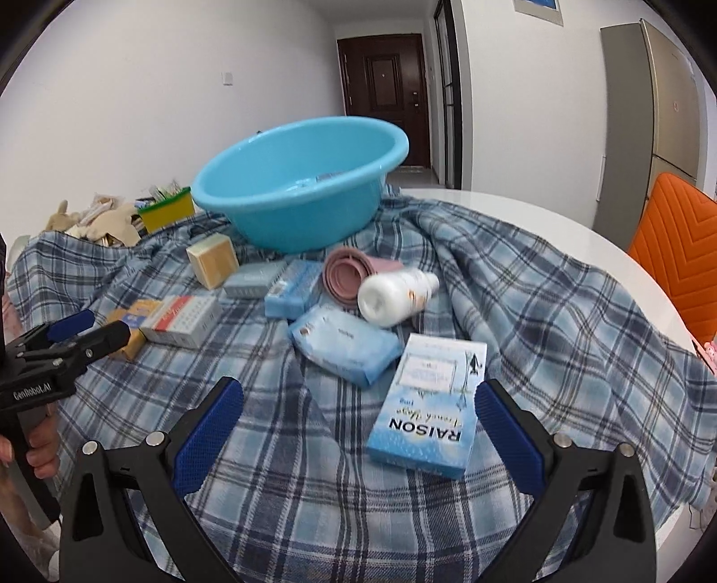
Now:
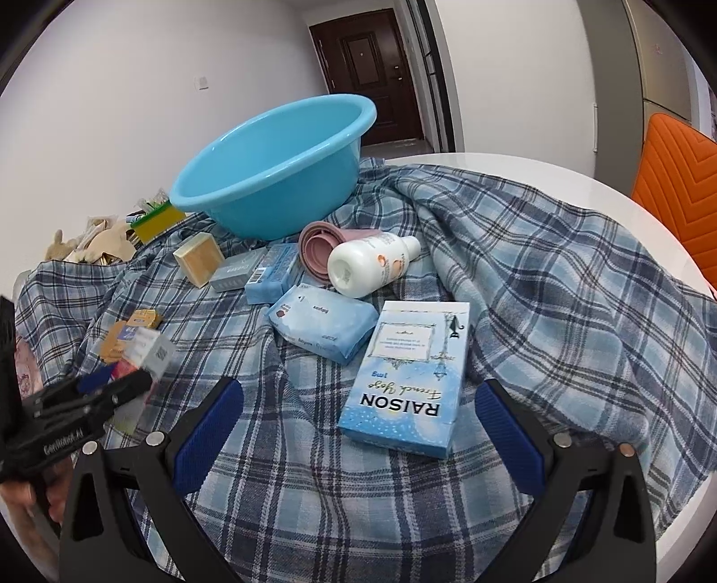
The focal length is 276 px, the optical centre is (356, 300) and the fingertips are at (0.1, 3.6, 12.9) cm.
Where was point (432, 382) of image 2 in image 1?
[454, 412]
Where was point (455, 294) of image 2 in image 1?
[471, 334]
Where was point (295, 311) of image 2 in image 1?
[319, 331]
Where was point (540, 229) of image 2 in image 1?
[546, 280]
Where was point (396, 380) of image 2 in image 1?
[422, 408]
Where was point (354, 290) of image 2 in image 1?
[382, 320]
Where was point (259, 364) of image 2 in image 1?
[279, 379]
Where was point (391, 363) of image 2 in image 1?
[418, 392]
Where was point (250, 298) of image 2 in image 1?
[268, 311]
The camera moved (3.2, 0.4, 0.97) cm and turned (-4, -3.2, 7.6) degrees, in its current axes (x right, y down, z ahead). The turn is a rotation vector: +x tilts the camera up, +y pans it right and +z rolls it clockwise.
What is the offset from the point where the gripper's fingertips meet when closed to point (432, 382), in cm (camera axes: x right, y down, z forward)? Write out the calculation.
In image 1: (454, 412)
Lens distortion: too large to triangulate
Depth: about 12.8 cm
Right of the camera: about 3.7 cm
Down from the camera: about 4.0 cm
From the fingertips = (right, down, depth) - fingertips = (3.7, 4.0, 12.8) - (0.1, 3.6, 12.9) = (3.6, 0.4, -0.1) cm
Is that point where the fingertips would close? maybe
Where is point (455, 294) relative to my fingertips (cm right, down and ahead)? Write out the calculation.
In image 1: (471, 334)
Lens distortion: too large to triangulate
Depth: about 18.2 cm
Right of the camera: about 6.8 cm
Down from the camera: about -0.4 cm
From the fingertips = (right, down, depth) - fingertips = (6.8, -0.4, 18.2) - (0.1, 3.6, 12.9) = (6.7, -4.0, 5.3) cm
Is that point where the fingertips would close? no
